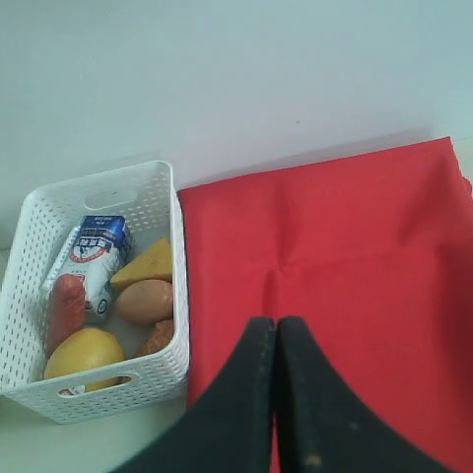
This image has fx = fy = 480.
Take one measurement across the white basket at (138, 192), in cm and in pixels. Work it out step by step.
Physical size ≈ 22.2 cm
Edge pixels: (73, 180), (88, 418)
Size in the image = √((88 - 73)² + (418 - 180)²) = 238 px
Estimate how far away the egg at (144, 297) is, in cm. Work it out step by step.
Physical size ≈ 4.0 cm
Edge pixels: (144, 280), (144, 324)
Size in the image = 324 - 280 = 44 px
Depth = focal length × physical size / size in the image = 480 × 4.0 / 44 = 43.6 cm
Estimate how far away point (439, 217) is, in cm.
47.2
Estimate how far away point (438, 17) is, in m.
0.445
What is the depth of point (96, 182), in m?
0.485
